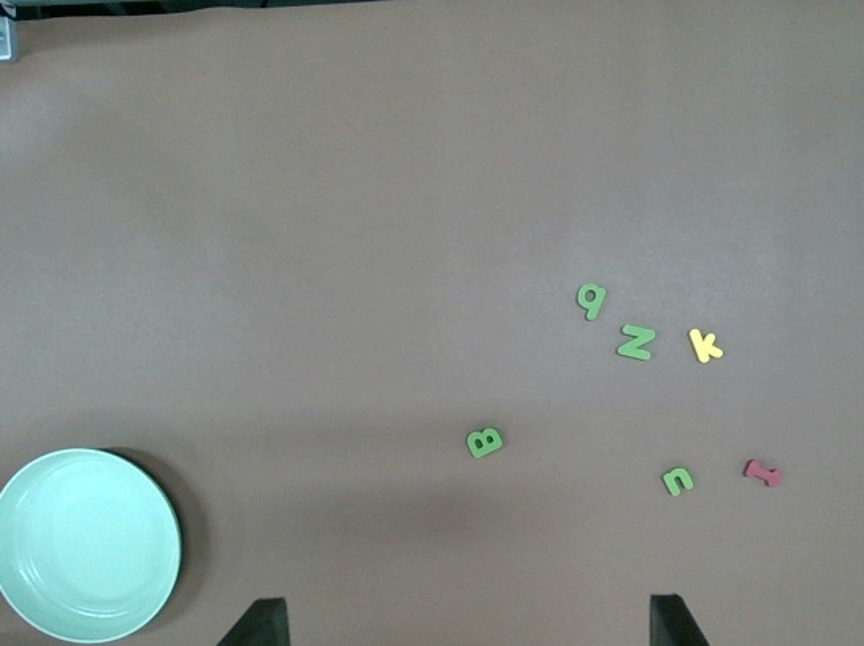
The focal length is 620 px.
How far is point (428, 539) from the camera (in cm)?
61.8
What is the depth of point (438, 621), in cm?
62.2
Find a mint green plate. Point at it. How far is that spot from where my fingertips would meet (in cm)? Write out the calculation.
Where the fingertips would meet: at (470, 605), depth ≈ 16.4 cm
Mint green plate: at (89, 529), depth ≈ 62.8 cm
Ahead = object depth - fingertip depth = 62.8 - 16.4 = 46.4 cm
Right of the fingertips ≈ -42.4 cm
Down from the fingertips ≈ 9.3 cm
Distance = √(ahead² + right² + down²) = √(46.4² + (-42.4)² + 9.3²) = 63.5 cm
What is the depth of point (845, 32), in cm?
56.6
